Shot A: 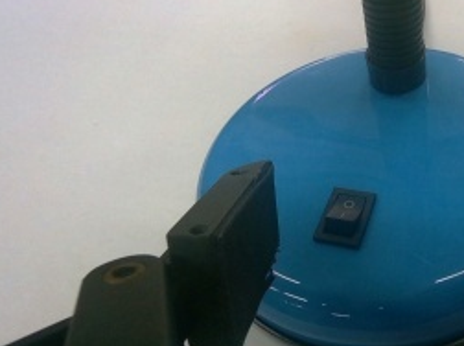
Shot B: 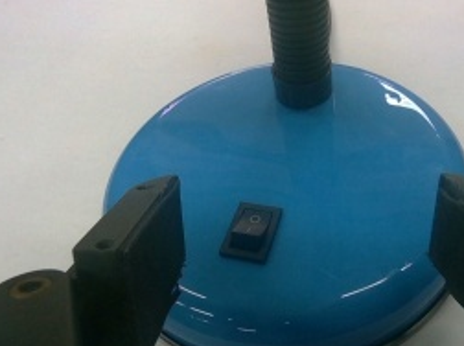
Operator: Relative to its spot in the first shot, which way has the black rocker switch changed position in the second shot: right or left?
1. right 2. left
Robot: 2
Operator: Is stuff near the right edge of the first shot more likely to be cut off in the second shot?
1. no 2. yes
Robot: 1
